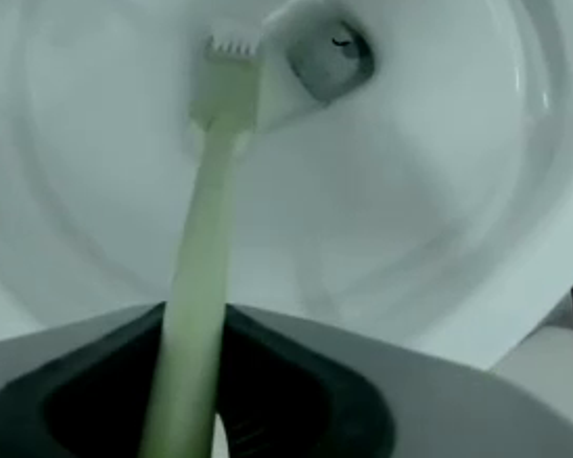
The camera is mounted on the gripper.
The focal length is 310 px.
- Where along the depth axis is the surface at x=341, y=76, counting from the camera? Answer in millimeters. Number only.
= 351
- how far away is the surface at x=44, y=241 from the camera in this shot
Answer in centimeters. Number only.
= 13.5
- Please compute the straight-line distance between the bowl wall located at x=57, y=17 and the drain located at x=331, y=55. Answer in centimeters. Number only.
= 30.5
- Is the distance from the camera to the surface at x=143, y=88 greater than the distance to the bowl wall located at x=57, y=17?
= yes
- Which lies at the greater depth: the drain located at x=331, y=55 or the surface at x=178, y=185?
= drain located at x=331, y=55
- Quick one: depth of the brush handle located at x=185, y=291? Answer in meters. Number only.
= 0.104
